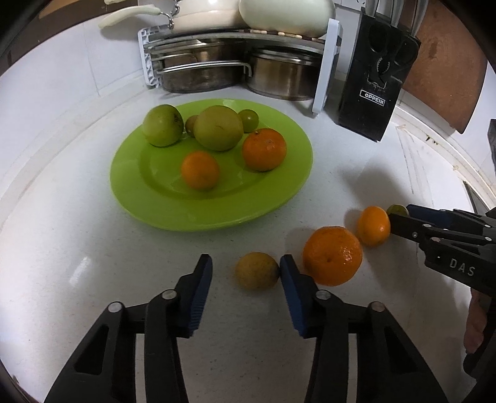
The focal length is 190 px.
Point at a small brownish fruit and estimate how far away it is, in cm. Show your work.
Pixel: (256, 271)
Edge pixels: (256, 251), (256, 291)
Size in the image = 291 - 251 = 40 px
True size ~ 2.5 cm
Depth = focal length * true size / size in the image = 190 * 2.5 / 40 = 11.9 cm
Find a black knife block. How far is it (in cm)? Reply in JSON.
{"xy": [377, 83], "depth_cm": 18.2}
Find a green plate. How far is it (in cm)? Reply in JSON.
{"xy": [279, 192], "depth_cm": 15.1}
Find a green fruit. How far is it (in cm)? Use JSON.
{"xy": [397, 209], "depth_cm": 13.9}
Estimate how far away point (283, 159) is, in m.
0.17
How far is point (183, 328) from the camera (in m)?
0.06
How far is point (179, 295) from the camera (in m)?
0.07
